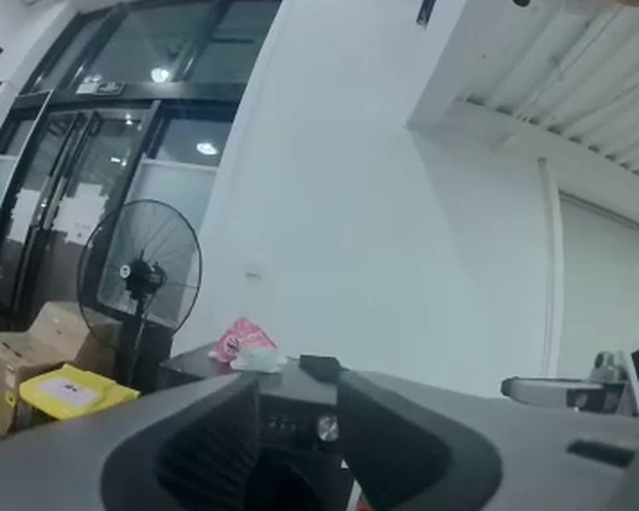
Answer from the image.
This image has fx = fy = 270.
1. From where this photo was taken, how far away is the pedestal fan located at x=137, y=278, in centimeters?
117.9 cm
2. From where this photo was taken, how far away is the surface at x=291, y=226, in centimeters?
158.7 cm
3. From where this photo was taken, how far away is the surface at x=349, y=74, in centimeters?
182.1 cm
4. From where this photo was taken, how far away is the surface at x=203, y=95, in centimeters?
200.4 cm
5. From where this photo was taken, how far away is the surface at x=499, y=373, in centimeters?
147.7 cm
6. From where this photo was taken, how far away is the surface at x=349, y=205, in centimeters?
162.6 cm
